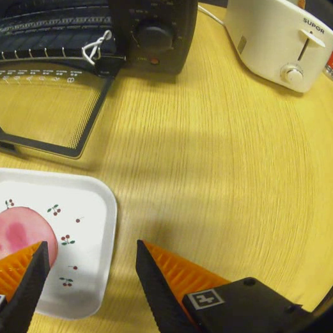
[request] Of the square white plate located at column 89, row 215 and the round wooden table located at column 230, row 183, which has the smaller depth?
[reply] The square white plate is nearer.
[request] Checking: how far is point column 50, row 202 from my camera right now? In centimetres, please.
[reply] It's about 17.7 centimetres away.
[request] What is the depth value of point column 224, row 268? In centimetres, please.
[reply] I'd estimate 18.4 centimetres.
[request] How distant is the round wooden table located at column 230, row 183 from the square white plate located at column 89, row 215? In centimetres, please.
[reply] Best guess: 14.3 centimetres.
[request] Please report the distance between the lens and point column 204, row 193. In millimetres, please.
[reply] About 202 millimetres from the camera.
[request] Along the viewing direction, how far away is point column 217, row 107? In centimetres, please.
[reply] Roughly 23.4 centimetres.
